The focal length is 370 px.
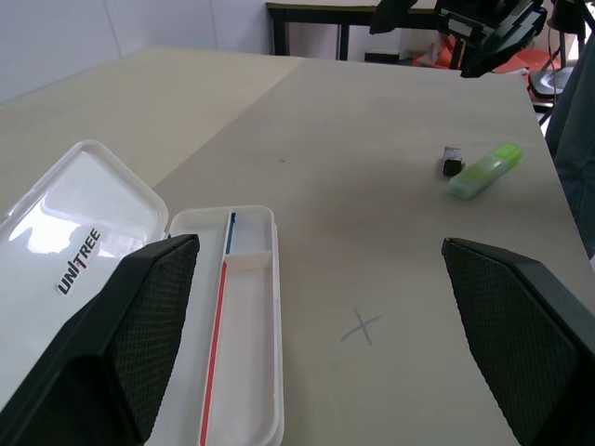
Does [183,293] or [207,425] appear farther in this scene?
[207,425]

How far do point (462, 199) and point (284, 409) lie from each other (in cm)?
24.3

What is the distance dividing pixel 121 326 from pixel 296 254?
0.720 feet

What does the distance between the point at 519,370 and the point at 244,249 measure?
0.749 feet

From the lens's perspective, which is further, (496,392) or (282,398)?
(282,398)

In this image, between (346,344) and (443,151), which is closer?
(346,344)

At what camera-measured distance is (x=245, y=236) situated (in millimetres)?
296

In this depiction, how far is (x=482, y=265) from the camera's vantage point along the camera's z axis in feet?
0.271

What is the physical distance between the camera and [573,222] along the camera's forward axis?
301 mm

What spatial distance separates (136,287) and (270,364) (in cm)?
15.3

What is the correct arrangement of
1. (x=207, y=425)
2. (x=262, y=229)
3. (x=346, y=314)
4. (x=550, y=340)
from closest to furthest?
(x=550, y=340), (x=207, y=425), (x=346, y=314), (x=262, y=229)

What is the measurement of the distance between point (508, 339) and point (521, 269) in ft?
0.048

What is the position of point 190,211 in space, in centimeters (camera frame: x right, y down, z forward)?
(-9.3, -1.2, 32.1)

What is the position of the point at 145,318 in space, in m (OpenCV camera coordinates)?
(-0.028, 0.017, 0.068)

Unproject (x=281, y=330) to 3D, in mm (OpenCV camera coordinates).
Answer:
(-9, 64, 223)

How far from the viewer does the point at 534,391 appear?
0.217ft

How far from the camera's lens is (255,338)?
8.62 inches

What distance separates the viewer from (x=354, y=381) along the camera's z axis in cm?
19.3

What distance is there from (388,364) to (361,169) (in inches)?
8.96

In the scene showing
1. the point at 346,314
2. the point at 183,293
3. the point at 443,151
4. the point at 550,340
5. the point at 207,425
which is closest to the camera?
the point at 550,340

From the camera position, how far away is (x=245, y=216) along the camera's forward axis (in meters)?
0.319

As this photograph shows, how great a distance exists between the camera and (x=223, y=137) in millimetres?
473

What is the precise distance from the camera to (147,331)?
0.225 feet
